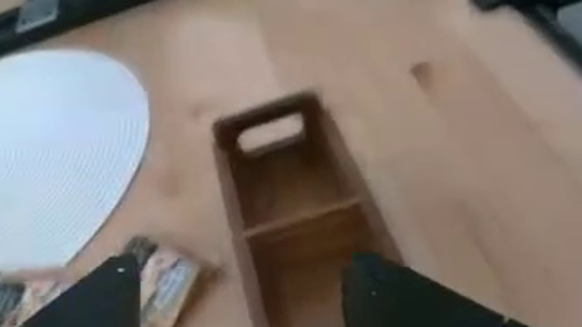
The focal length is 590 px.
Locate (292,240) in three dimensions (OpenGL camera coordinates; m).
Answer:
(0.000, -0.042, -0.333)

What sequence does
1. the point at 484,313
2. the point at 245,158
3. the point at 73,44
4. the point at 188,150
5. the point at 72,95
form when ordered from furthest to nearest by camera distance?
the point at 73,44, the point at 72,95, the point at 188,150, the point at 245,158, the point at 484,313

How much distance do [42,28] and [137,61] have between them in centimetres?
15.7

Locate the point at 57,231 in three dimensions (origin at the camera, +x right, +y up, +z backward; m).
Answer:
(-0.175, -0.051, -0.422)

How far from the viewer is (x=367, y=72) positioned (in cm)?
48.4

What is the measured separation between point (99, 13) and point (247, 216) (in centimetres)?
39.7

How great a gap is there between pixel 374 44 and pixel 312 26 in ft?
0.223

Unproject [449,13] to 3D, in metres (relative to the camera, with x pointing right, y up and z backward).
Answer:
(0.126, 0.123, -0.515)

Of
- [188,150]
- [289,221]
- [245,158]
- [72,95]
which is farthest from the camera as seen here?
[72,95]

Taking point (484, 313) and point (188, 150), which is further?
point (188, 150)

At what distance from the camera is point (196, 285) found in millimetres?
356

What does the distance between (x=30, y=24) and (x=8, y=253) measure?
0.335 m

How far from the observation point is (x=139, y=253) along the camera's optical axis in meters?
0.391

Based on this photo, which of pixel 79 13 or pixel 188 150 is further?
pixel 79 13

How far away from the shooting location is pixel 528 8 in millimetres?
498

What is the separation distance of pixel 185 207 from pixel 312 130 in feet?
0.348

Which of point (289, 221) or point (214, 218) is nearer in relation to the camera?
point (289, 221)

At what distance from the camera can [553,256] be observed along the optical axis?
0.337m

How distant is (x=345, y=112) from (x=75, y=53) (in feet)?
1.049

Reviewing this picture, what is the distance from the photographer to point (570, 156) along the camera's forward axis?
385 millimetres

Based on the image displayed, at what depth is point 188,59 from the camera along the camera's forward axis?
552 millimetres

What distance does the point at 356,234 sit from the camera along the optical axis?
34.2cm

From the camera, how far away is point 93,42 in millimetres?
617
